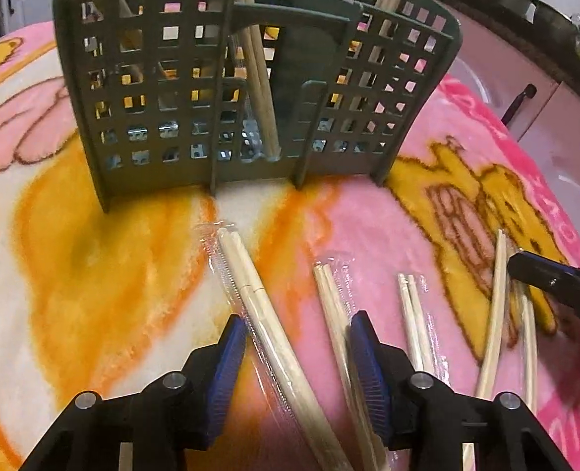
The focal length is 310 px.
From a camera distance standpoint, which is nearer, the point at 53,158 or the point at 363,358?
the point at 363,358

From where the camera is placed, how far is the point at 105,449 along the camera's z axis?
55 millimetres

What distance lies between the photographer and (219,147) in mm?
140

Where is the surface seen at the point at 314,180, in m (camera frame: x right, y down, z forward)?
(0.014, -0.033, 0.181)

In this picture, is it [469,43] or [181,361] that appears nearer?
[181,361]

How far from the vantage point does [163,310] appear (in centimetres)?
11.7

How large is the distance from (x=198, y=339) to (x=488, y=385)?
0.146m

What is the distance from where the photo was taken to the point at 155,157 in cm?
13.1

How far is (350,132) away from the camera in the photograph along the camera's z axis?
0.158m

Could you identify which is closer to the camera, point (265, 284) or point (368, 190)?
point (265, 284)

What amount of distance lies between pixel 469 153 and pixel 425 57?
0.589ft

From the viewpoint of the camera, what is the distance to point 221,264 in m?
0.136

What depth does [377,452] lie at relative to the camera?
9.6 cm

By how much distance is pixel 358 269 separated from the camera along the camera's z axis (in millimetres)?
151

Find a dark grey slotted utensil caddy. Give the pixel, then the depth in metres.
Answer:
(254, 85), 0.134 metres

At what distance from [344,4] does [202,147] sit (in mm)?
94

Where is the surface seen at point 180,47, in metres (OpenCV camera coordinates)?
(-0.040, -0.070, 0.092)

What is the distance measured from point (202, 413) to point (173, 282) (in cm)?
7.0
